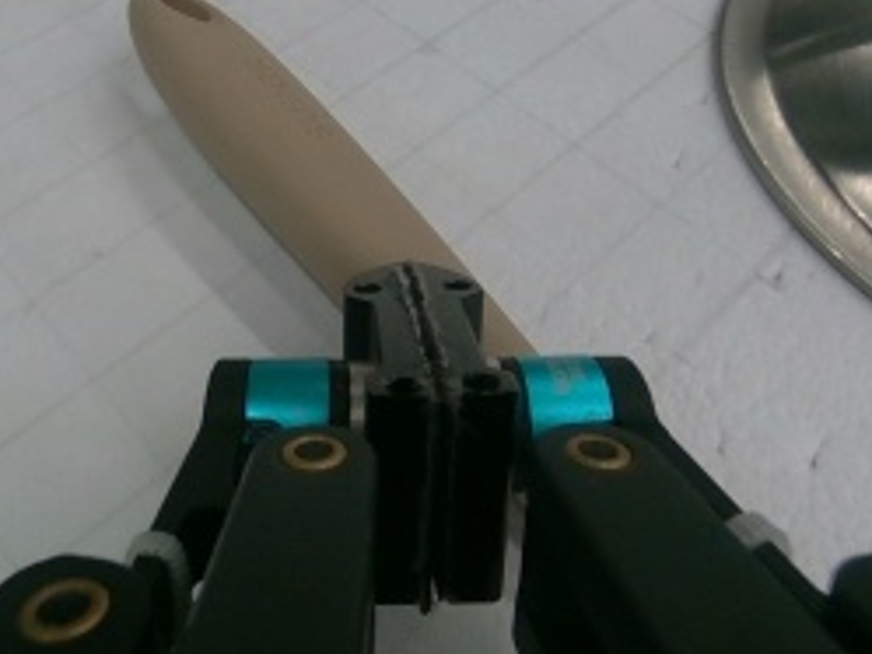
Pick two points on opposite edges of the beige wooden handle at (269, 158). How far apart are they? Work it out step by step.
Physical span ≈ 1.9 cm
Endpoints: (236, 188), (325, 109)
Span in pixels = √((325 - 236)² + (188 - 109)²) = 119 px
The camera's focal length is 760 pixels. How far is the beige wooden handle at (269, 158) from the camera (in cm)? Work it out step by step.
Depth = focal length · physical span / span in pixels = 760 · 1.9 / 119 = 12.1 cm
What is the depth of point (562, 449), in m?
0.067
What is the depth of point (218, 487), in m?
0.072
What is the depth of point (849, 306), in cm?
12.6
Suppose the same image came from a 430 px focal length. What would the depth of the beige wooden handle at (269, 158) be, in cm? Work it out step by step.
Depth = focal length · physical span / span in pixels = 430 · 1.9 / 119 = 6.9 cm
